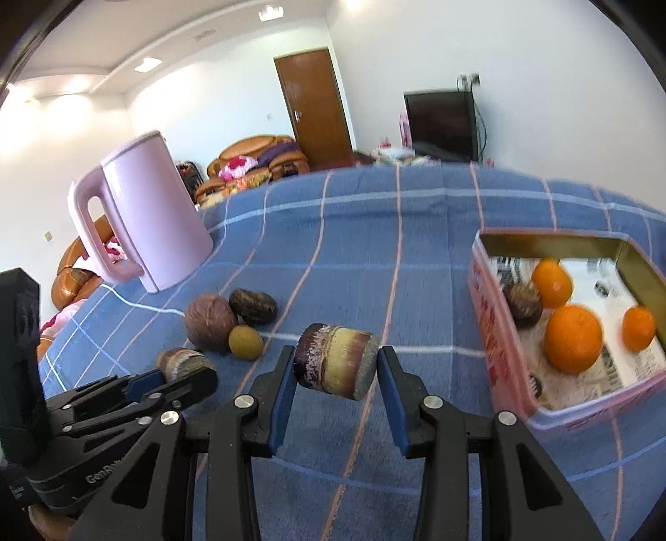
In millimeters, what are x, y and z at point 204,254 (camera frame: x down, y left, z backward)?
(-49, 197, -346)

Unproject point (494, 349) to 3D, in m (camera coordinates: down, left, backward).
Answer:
(0.037, -0.093, -0.126)

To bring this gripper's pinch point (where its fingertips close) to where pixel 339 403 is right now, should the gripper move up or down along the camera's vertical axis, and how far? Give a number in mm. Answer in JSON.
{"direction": "down", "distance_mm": 35}

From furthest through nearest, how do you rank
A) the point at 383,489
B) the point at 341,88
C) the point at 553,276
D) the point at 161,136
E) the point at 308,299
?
the point at 341,88, the point at 161,136, the point at 308,299, the point at 553,276, the point at 383,489

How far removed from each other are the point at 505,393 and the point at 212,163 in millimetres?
4164

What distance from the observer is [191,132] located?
3096 mm

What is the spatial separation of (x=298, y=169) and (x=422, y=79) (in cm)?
192.1

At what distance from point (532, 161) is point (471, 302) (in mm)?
1284

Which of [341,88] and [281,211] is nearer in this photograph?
[281,211]

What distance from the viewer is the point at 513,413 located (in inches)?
2.45

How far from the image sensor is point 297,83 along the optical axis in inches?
120.89

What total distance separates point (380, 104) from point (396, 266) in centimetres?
297.5

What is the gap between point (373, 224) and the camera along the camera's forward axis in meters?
0.269

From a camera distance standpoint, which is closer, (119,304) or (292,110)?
(119,304)

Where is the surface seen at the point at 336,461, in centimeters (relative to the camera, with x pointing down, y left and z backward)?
(9.5, 0.0, -11.6)

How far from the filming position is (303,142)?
3.678 m

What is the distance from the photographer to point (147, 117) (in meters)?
2.681

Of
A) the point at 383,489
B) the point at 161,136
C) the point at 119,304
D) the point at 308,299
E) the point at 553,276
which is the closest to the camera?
the point at 383,489

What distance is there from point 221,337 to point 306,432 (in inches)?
3.80

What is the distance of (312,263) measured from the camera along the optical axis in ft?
0.881

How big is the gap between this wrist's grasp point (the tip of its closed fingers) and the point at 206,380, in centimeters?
8.6

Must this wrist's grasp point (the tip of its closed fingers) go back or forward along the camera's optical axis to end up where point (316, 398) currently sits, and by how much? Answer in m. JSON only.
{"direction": "forward", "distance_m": 0.021}

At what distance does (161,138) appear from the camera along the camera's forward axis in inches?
9.80

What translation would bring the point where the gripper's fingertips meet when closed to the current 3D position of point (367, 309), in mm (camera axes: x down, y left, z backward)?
(-18, -24, -73)

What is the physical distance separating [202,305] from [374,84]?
10.401 feet

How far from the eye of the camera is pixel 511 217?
0.212 m

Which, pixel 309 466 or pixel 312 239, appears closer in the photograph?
pixel 309 466
